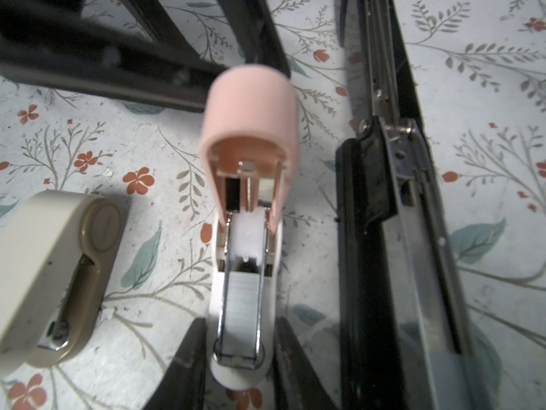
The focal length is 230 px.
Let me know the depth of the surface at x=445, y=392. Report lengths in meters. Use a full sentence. Along the camera's viewing axis, the surface at x=445, y=392 is 0.071 m out.
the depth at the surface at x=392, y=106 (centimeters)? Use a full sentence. The surface at x=392, y=106 sits 11.2 cm from the camera.
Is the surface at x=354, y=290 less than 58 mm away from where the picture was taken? no
